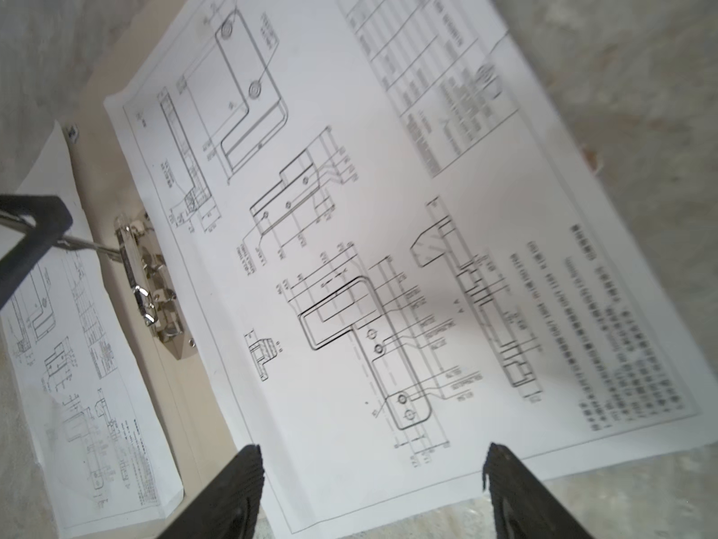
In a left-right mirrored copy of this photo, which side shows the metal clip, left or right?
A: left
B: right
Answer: B
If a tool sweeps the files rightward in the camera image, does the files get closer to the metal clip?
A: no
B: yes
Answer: A
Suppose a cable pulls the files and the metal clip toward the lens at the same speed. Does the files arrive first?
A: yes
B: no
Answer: A
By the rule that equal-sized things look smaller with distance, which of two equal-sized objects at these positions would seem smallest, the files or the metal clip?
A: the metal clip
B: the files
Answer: A
